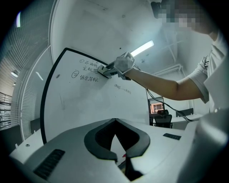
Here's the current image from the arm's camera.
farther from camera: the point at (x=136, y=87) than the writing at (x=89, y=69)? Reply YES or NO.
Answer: YES
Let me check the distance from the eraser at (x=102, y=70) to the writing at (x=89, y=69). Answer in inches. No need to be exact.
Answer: About 3 inches
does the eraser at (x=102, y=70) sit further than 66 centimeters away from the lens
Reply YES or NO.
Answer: NO
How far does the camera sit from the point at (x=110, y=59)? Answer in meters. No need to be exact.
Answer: About 2.60 meters
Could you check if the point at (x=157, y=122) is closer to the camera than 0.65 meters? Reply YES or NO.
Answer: NO
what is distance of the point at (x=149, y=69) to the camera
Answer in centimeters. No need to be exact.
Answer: About 211 centimeters
